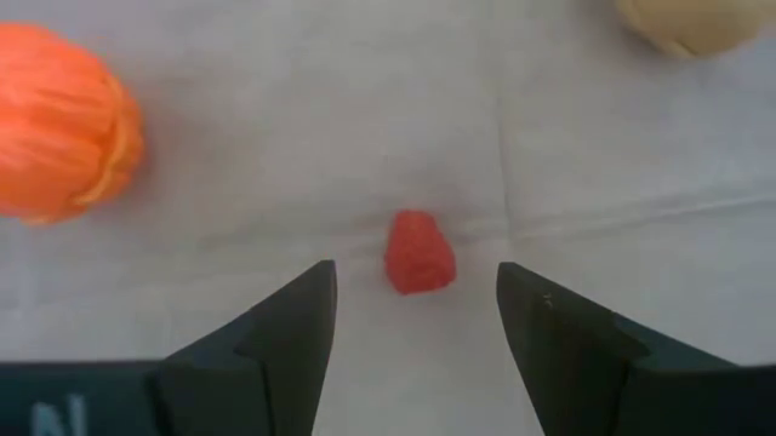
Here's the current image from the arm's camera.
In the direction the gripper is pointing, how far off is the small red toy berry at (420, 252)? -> 1.6 cm.
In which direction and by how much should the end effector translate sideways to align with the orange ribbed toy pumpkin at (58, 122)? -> Left by 8.9 cm.
